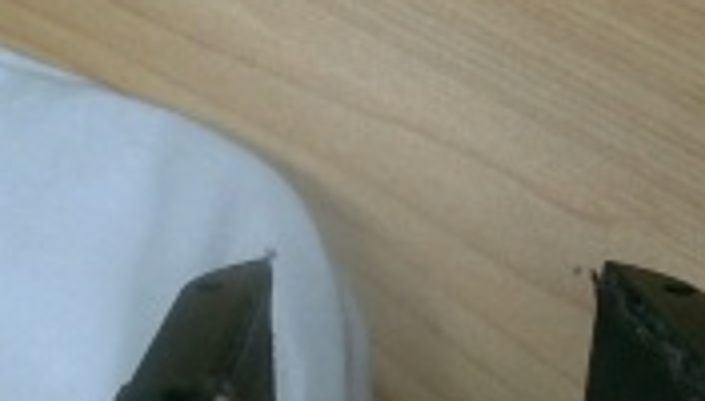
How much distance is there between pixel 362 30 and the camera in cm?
18.2

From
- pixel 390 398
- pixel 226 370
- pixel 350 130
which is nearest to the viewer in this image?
pixel 226 370

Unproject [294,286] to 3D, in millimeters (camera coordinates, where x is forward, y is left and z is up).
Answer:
(157, 11, -16)

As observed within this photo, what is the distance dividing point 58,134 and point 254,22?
46 millimetres

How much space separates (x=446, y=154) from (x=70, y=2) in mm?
90

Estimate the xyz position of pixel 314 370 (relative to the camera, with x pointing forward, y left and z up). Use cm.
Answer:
(15.0, 0.7, -3.0)

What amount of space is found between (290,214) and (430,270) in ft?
0.09

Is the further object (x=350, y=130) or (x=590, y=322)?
(x=350, y=130)

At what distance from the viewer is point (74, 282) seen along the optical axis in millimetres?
165

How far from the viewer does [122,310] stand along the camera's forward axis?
0.16 meters

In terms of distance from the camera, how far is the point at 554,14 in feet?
0.58

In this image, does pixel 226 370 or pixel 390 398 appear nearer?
pixel 226 370

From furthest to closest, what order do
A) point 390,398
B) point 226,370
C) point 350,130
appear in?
point 350,130
point 390,398
point 226,370

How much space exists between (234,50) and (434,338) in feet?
0.24

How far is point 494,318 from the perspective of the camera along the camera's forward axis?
15.5 centimetres

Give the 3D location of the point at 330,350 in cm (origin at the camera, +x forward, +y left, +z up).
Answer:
(15.2, 0.4, -2.7)

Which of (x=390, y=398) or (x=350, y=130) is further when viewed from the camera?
(x=350, y=130)

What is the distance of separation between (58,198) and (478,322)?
8.5 centimetres

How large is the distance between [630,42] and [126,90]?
4.01 inches

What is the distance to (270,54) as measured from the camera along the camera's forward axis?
0.600ft

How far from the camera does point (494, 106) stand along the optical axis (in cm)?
17.2

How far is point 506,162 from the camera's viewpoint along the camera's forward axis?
167 mm

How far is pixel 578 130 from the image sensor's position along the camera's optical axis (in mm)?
167
